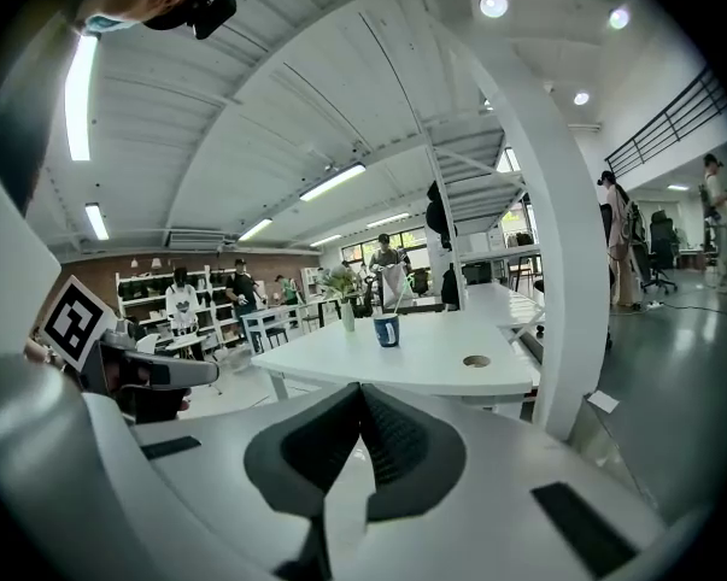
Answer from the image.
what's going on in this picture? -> a fisheye view past a dark gripper shows a white table in a busy, bright workshop-like room, with several people standing around in the background.
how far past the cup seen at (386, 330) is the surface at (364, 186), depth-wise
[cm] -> approx. 327 cm
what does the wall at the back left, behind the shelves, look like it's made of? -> reddish-brown brick
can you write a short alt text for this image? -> Wide-angle view from a gripper facing a white table in a large open room with people in the background.
